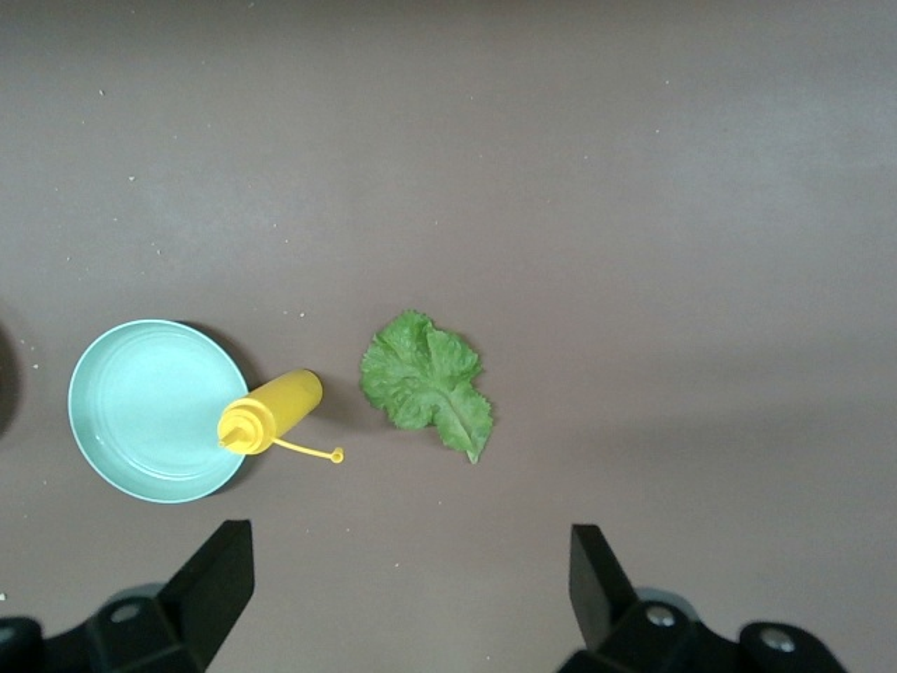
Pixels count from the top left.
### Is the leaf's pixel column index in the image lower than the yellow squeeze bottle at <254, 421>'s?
no

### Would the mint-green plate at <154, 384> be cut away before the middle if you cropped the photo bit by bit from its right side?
no

